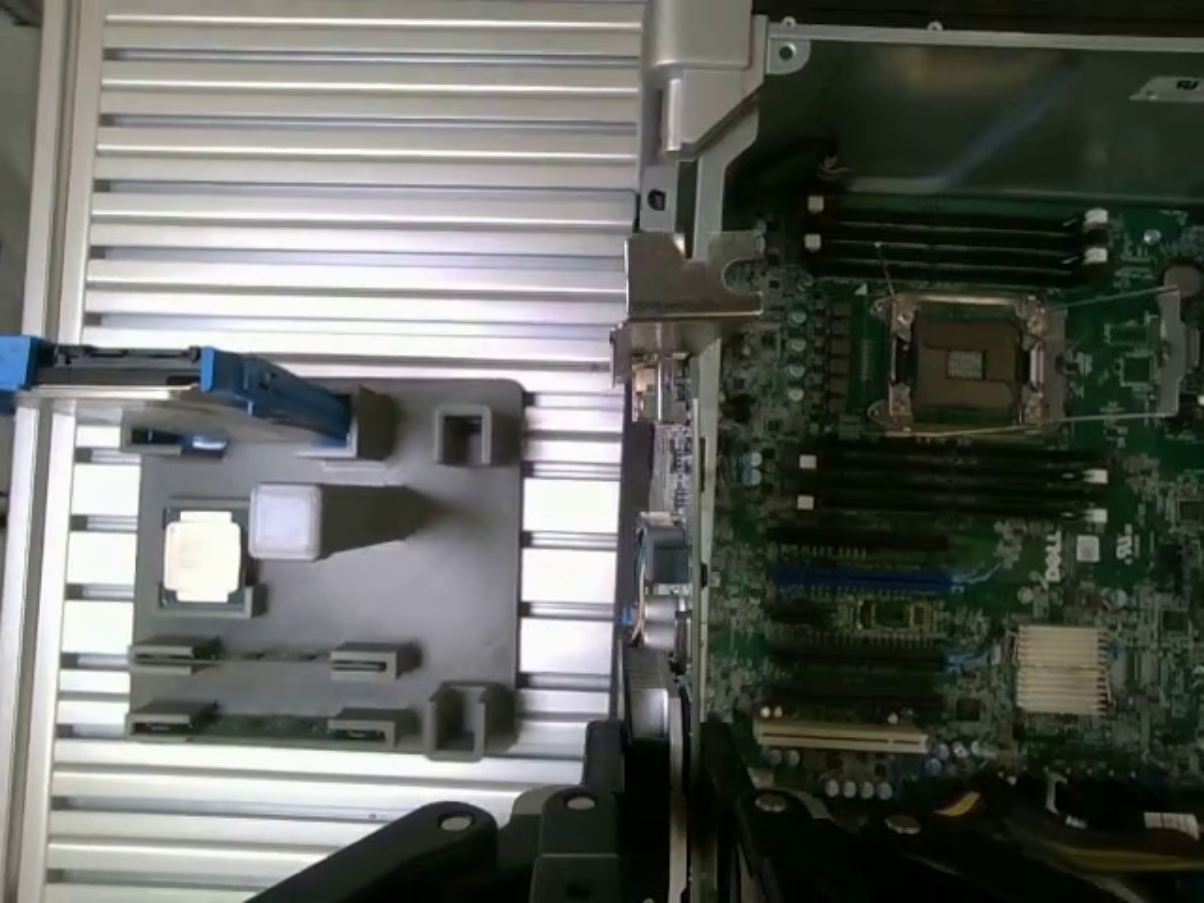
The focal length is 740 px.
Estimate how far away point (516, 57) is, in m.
0.432
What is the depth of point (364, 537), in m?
0.341
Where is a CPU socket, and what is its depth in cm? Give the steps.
Pixel: (971, 365)
Opposite edges: (888, 363), (1056, 363)
Size in the image = 1056 - 888 = 168 px
Physical size ~ 8.7 cm
Depth = focal length * physical size / size in the image = 740 * 8.7 / 168 = 38.3 cm
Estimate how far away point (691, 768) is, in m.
0.121
